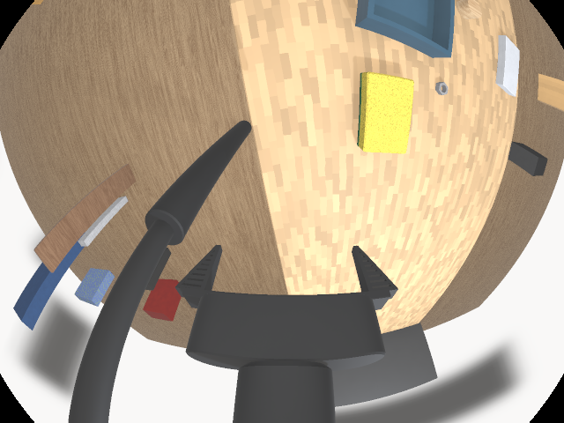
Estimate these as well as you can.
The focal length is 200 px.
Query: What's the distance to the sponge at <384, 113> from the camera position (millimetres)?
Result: 215 mm.
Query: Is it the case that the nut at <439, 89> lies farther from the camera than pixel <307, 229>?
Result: No.
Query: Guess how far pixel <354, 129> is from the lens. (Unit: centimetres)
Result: 25.8 cm.
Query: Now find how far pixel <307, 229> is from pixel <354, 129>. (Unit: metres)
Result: 0.190 m.
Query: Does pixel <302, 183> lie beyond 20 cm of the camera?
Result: Yes.
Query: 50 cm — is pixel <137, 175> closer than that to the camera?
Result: No.
